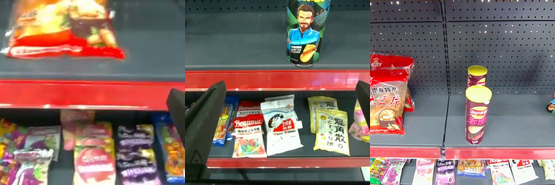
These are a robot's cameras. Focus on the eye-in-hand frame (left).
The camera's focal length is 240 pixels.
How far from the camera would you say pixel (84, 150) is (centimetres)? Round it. I'd estimate 68 cm.
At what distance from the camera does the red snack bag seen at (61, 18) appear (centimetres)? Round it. 35 cm from the camera.
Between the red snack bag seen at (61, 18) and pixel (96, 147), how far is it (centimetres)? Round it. Close to 44 cm.
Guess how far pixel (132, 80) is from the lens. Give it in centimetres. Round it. It's roughly 34 cm from the lens.
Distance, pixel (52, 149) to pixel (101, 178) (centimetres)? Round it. roughly 16 cm
